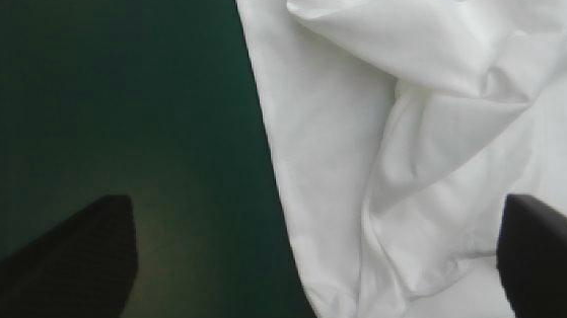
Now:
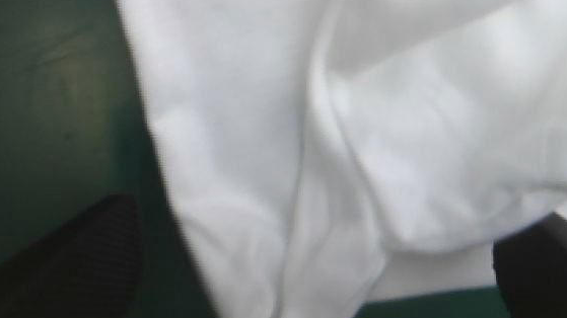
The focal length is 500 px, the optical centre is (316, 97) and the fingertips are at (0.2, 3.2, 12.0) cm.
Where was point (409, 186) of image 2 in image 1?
[412, 265]
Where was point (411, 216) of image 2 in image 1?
[414, 279]
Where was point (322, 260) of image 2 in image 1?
[375, 305]
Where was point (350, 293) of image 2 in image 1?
out of view
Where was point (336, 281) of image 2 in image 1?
[382, 314]
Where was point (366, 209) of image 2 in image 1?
[393, 278]
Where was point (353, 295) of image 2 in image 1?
out of view
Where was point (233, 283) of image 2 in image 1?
[333, 316]
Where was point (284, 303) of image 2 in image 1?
out of view
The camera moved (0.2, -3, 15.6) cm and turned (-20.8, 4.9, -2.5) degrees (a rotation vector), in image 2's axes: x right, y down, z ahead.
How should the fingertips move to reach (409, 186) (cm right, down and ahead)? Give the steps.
In image 1: (412, 265)
Lens distortion: small
Corrected for the turn = (412, 265) rotated by (20.8, -4.9, 2.5) degrees = (361, 79)
Disparity in y = 79 - 186 = -107 px
Pixels from centre = 79 - 97 = -18 px
Depth = (focal length * move down - pixels from centre * move ahead) / disparity = (500 * (-3) - (-18) * 15.6) / (-107) = (-1500 - (-280.8)) / (-107) = -1219.2 / (-107) = 11.4 cm
Right of the camera = (x - centre x) * depth / focal length = (409 - 316) * 11.4 / 500 = 2.1 cm
Down from the camera = (y - centre y) * depth / focal length = (186 - 97) * 11.4 / 500 = 2.0 cm
Offset = (right, down, depth) - fingertips = (2.1, 2.0, 11.4) - (0.2, 3.2, 12.0) = (1.9, -1.2, -0.6) cm
Is that point where the fingertips would close? maybe
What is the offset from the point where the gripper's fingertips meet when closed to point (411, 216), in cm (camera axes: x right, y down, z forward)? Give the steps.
In image 1: (414, 279)
Lens distortion: small
Corrected for the turn = (414, 279) rotated by (20.8, -4.9, 2.5) degrees = (362, 92)
Disparity in y = 92 - 216 = -124 px
Pixels from centre = 92 - 97 = -5 px
Depth = (focal length * move down - pixels from centre * move ahead) / disparity = (500 * (-3) - (-5) * 15.6) / (-124) = (-1500 - (-78)) / (-124) = -1422 / (-124) = 11.5 cm
Right of the camera = (x - centre x) * depth / focal length = (411 - 316) * 11.5 / 500 = 2.2 cm
Down from the camera = (y - centre y) * depth / focal length = (216 - 97) * 11.5 / 500 = 2.7 cm
Offset = (right, down, depth) - fingertips = (2.2, 2.7, 11.5) - (0.2, 3.2, 12.0) = (2.0, -0.5, -0.5) cm
Is that point where the fingertips would close? maybe
